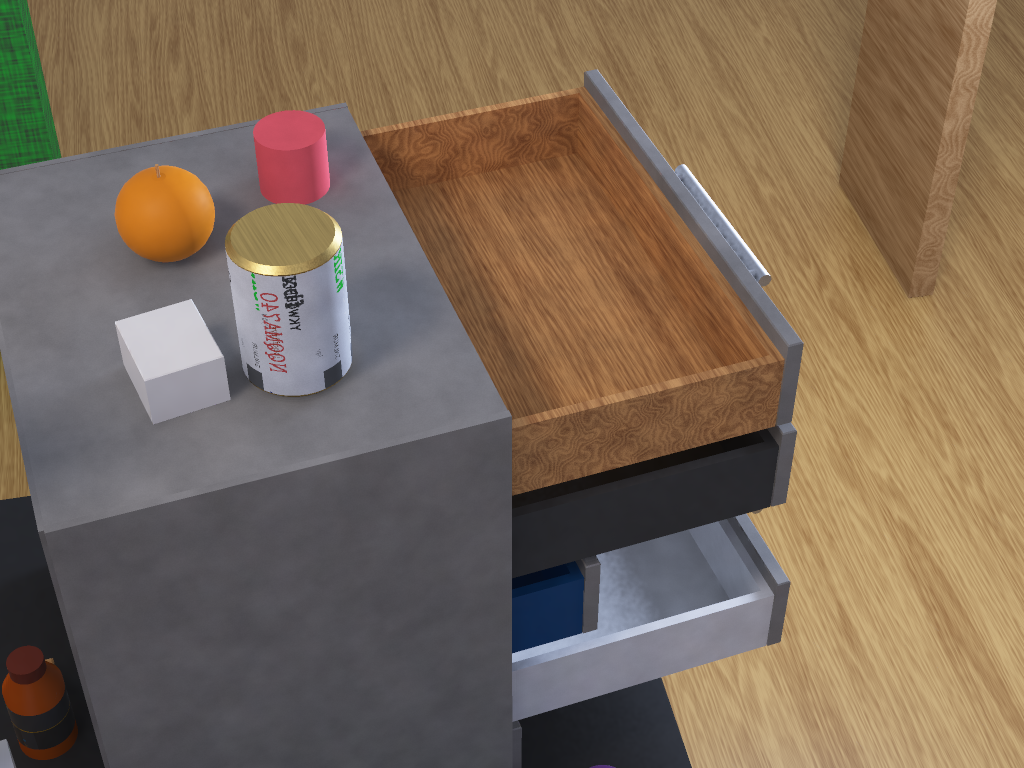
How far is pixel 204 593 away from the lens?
1094mm

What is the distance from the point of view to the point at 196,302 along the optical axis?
46.26 inches

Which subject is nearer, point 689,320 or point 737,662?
point 689,320

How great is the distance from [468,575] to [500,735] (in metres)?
0.201

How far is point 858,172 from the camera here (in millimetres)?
3064

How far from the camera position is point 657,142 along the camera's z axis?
3278 millimetres

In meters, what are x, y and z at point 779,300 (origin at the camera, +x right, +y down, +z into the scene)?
(0.468, -0.146, 2.916)

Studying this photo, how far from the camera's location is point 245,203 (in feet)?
4.141

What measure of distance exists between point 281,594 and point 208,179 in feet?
1.150

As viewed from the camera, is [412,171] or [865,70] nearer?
[412,171]

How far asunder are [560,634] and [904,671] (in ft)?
3.854

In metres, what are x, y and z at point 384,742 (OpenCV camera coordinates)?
(-0.097, 0.273, 1.269)

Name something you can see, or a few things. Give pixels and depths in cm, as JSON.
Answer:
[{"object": "bottle", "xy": [38, 704], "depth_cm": 136.8}, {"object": "box", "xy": [173, 361], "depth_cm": 106.9}]

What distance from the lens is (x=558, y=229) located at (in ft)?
4.515

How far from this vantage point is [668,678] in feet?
7.571

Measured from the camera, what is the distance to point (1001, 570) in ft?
8.049

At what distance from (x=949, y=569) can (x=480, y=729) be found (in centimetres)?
133.3
